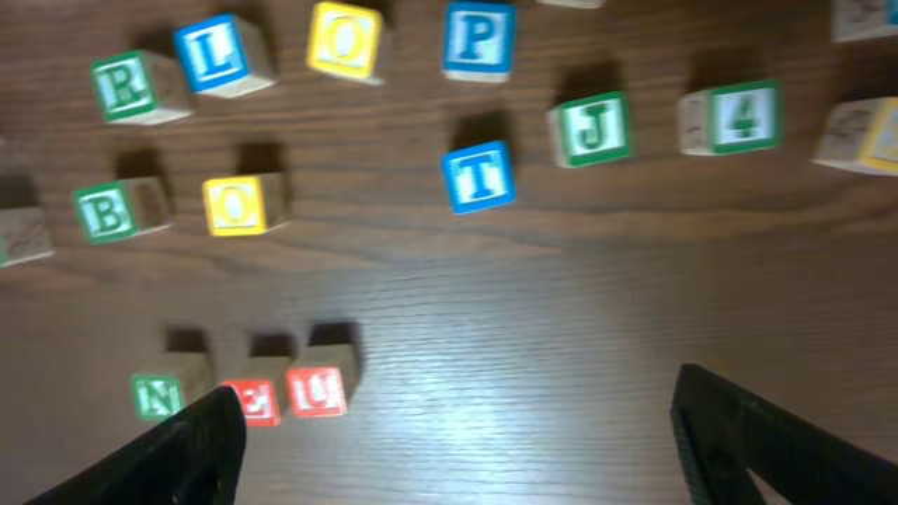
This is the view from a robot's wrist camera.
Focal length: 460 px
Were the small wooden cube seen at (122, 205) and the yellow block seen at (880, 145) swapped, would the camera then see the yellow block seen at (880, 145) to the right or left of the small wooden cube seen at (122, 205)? left
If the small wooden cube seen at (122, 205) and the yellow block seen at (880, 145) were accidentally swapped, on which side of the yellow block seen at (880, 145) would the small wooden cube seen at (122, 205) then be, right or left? right
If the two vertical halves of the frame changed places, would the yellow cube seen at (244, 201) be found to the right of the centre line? yes
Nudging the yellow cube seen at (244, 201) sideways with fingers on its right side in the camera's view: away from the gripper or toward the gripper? away from the gripper
